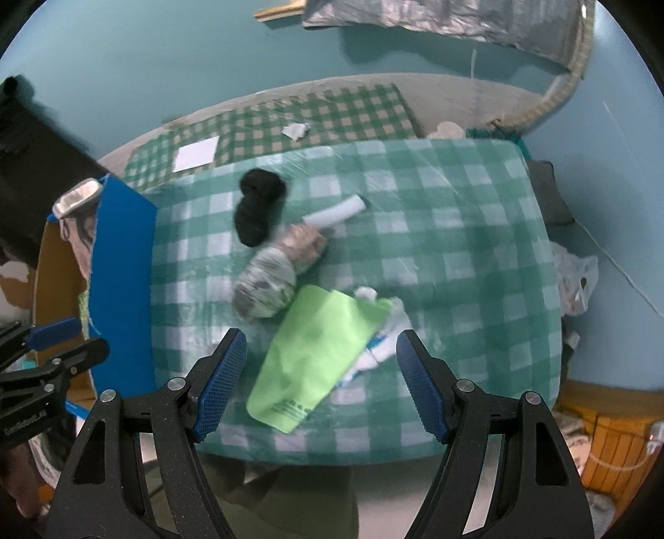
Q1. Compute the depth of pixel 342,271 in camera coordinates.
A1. It's roughly 28 centimetres from the lens.

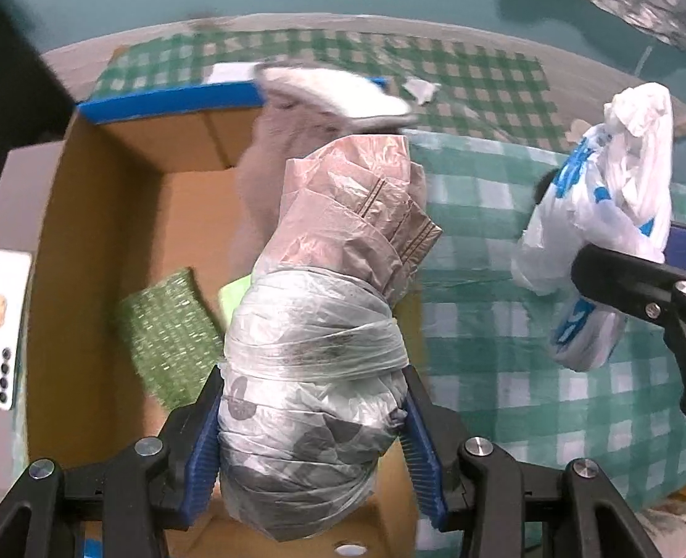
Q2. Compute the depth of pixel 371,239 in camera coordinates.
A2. It's roughly 9 centimetres from the lens.

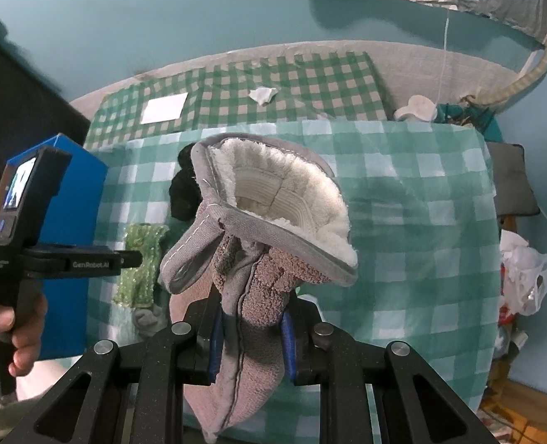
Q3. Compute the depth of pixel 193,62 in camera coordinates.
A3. It's roughly 79 centimetres from the lens.

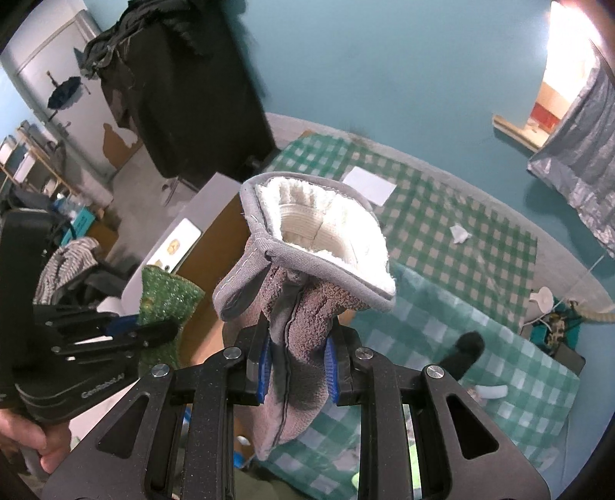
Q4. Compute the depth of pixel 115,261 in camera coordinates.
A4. It's roughly 147 centimetres from the lens.

